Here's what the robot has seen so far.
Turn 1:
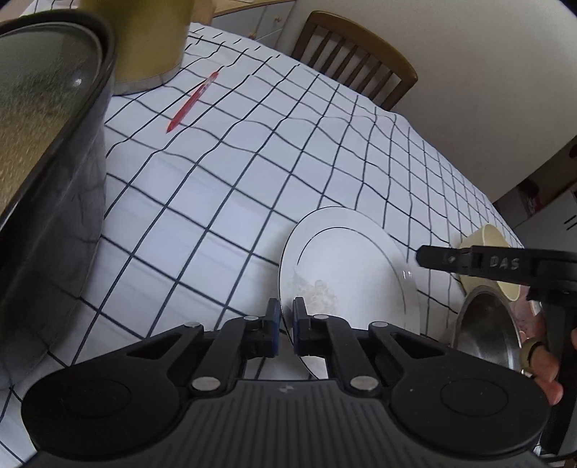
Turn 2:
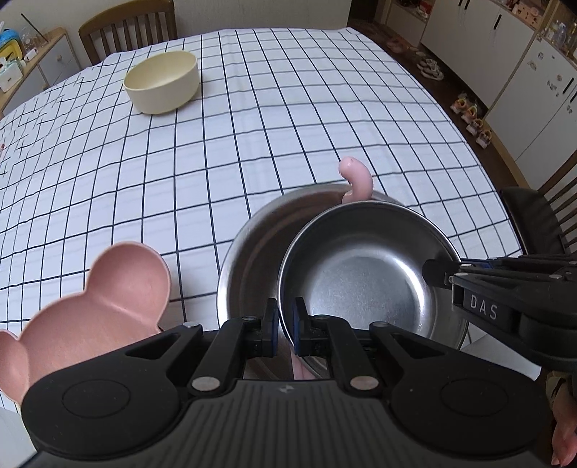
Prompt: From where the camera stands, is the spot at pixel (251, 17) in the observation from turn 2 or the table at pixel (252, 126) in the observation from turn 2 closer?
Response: The table at pixel (252, 126) in the observation from turn 2

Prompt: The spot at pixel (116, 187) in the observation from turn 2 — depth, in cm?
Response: 27.3 cm

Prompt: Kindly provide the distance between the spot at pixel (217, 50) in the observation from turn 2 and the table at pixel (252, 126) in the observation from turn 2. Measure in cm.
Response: 24.7 cm

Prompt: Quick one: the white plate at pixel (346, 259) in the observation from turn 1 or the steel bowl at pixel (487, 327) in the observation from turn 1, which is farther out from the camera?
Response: The steel bowl

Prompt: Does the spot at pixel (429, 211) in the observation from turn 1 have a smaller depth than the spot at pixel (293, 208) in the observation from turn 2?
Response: No

